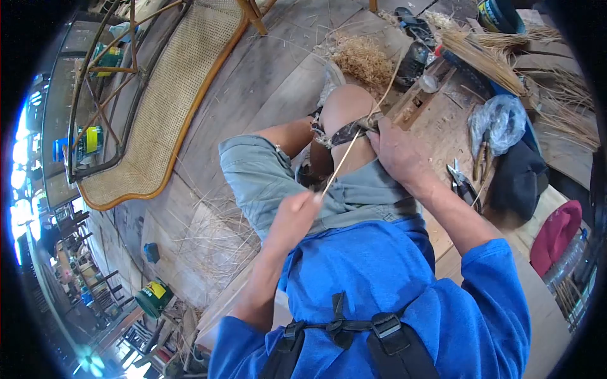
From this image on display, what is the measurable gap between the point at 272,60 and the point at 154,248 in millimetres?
1370

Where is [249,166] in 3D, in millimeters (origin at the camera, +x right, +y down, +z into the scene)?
(-129, -62, 402)

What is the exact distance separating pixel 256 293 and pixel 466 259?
1.178 feet

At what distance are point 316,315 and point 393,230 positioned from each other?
0.18 metres

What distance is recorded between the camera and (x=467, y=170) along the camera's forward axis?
0.40 m

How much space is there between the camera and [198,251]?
38.88 inches

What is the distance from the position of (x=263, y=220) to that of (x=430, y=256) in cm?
35.9

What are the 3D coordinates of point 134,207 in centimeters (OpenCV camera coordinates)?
(-137.0, 9.3, 105.4)

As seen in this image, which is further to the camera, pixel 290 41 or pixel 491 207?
pixel 290 41

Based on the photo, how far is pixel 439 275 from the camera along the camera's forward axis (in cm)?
46.7

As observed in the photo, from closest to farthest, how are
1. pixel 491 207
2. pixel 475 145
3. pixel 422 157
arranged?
pixel 422 157 → pixel 475 145 → pixel 491 207

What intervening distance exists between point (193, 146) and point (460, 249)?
3.424 ft

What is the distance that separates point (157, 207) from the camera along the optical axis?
3.145 ft

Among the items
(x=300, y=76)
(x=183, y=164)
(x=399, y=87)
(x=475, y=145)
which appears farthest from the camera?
(x=183, y=164)

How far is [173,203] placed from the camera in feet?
3.00

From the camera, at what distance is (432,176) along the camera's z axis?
0.870ft

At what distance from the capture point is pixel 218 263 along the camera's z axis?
985mm

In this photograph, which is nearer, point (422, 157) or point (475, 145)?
point (422, 157)

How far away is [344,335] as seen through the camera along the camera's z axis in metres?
0.18

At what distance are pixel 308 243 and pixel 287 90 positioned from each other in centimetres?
62.4

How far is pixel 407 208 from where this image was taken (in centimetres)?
32.8

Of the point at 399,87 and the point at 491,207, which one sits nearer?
the point at 491,207

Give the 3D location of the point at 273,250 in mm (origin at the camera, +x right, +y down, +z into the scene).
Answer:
(-56, 85, 291)
